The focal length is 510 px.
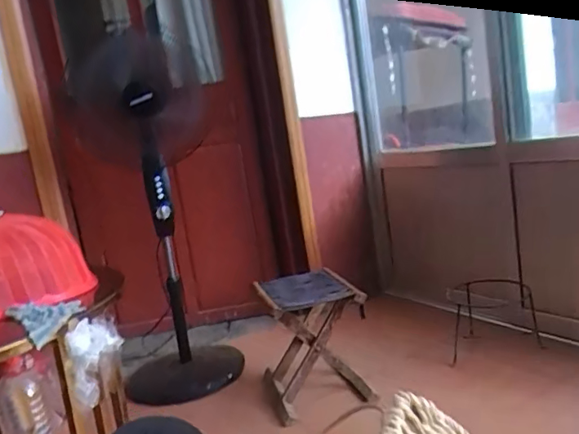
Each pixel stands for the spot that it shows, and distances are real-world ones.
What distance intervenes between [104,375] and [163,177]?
62.8 centimetres

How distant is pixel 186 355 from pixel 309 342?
51.0 centimetres

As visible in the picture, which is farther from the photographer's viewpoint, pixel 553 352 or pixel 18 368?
pixel 553 352

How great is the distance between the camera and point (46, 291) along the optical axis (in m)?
1.03

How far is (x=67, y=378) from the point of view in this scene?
3.028 feet

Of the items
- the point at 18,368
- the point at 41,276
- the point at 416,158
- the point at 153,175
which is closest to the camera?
the point at 41,276

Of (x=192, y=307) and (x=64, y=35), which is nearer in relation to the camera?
(x=64, y=35)

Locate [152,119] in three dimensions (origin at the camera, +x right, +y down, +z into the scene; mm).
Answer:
(-386, -275, 1470)

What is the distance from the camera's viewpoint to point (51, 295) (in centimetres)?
103.2

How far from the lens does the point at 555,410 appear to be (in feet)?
4.39

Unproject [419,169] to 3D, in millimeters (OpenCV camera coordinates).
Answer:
(521, -191, 2042)

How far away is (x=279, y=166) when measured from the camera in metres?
1.79

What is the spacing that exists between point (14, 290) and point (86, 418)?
279 millimetres

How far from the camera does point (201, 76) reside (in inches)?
71.60

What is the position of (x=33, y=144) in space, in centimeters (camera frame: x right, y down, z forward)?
(-69.2, -19.6, 142.8)

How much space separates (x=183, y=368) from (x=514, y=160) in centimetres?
122.7

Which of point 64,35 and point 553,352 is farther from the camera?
point 64,35

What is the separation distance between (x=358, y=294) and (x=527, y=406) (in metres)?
0.57

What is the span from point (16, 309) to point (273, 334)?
1.09 m

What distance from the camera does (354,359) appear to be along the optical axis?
162.4cm

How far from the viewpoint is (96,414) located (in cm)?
99.3

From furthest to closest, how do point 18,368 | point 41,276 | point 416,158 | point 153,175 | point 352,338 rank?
1. point 416,158
2. point 352,338
3. point 153,175
4. point 18,368
5. point 41,276

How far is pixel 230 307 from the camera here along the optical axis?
2.06 meters
